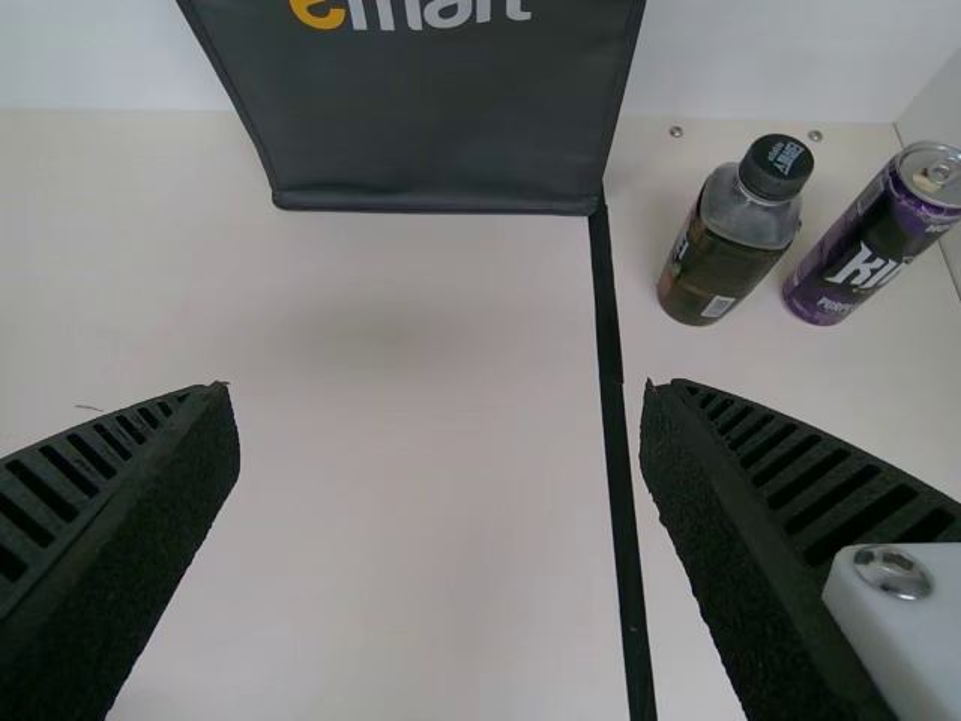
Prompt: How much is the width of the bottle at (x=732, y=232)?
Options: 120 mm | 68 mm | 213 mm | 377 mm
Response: 68 mm

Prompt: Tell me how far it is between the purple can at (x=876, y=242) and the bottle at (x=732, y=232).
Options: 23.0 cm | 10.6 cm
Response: 10.6 cm

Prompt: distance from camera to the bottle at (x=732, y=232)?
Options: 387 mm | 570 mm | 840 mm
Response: 387 mm

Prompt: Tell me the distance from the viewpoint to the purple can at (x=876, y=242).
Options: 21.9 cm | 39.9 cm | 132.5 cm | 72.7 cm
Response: 39.9 cm

